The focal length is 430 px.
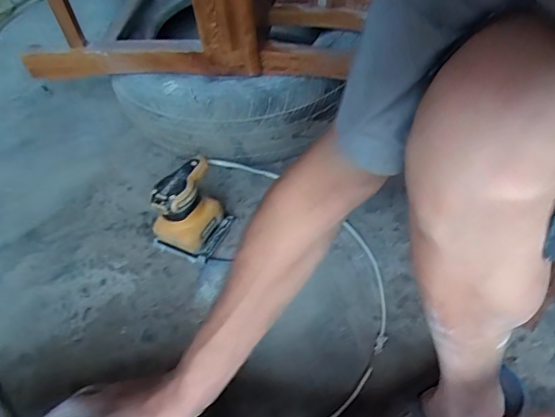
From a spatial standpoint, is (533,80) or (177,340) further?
(177,340)

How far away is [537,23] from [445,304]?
215 millimetres

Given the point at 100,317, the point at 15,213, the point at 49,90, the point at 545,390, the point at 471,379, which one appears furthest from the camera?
the point at 49,90

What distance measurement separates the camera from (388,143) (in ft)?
0.965

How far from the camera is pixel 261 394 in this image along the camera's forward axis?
1.891ft

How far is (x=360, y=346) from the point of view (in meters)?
0.607

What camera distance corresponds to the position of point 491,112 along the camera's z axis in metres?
0.206

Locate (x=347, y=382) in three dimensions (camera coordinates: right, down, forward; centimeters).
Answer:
(9.4, 23.3, 57.2)

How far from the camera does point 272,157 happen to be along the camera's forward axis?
0.792m

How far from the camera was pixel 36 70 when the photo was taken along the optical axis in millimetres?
766

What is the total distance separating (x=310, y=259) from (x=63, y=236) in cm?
53.7

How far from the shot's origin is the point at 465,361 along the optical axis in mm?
406

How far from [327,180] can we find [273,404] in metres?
0.355

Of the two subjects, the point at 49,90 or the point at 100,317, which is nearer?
the point at 100,317

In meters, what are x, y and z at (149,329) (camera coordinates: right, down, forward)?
(-0.196, 0.185, 0.650)

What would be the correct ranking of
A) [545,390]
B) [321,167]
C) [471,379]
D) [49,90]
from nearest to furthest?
[321,167] < [471,379] < [545,390] < [49,90]

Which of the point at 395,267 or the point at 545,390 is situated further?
the point at 395,267

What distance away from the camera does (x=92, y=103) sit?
0.980m

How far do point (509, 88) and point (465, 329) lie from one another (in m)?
0.230

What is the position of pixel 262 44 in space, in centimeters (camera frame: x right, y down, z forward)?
(-2.4, -26.4, 68.2)

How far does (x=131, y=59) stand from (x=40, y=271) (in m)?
0.387

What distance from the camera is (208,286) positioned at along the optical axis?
0.666 metres

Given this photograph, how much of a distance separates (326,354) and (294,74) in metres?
0.437
